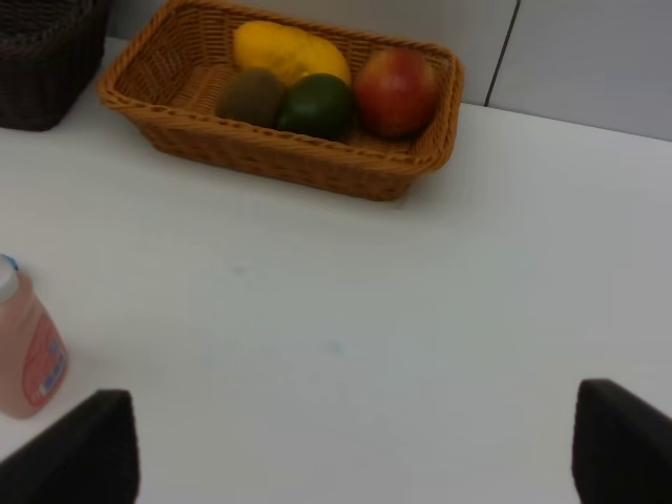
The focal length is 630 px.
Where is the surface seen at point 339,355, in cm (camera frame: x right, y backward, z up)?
(0.3, -44.8, -7.0)

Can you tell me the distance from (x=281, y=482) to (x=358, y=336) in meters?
0.121

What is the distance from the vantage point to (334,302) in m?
0.481

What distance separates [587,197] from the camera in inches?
23.47

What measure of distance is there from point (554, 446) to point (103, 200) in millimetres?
396

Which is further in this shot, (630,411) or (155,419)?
(155,419)

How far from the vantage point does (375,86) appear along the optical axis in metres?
0.554

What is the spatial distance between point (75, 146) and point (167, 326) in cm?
22.7

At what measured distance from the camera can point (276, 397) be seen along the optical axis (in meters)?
0.421

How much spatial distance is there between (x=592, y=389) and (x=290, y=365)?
34.5 cm

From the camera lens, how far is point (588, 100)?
655 mm

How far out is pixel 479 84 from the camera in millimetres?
666

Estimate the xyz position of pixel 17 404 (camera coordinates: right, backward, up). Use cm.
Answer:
(-18.9, -38.0, -8.8)

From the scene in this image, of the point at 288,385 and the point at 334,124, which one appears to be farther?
the point at 334,124

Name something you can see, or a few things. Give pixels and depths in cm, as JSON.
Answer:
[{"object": "spray bottle", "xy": [26, 353], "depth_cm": 36.4}]

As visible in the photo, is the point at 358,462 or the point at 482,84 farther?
the point at 482,84

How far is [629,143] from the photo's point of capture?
0.664 metres

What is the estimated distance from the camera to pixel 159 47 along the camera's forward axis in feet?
1.989
